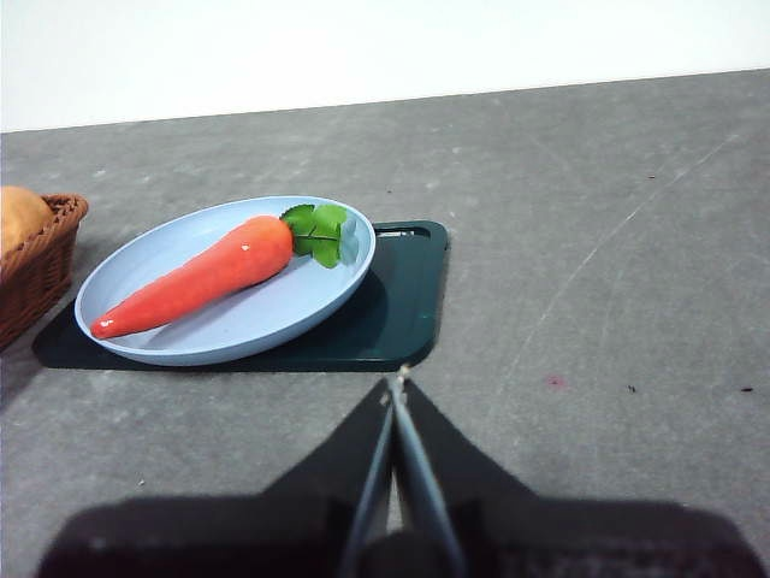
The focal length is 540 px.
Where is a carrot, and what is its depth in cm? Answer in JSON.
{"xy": [255, 249], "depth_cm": 35.9}
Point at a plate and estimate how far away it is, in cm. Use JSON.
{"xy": [262, 316], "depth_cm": 35.2}
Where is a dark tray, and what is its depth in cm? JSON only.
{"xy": [383, 330], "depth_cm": 33.0}
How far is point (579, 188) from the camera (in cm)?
45.9
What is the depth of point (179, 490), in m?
0.260
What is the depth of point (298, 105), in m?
0.759
